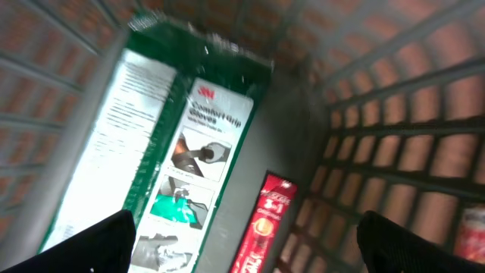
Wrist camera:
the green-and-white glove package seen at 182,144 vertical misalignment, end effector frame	4 cm down
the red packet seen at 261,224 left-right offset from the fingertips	2 cm right
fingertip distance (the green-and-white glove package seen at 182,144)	15 cm
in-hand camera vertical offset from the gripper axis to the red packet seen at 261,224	12 cm down
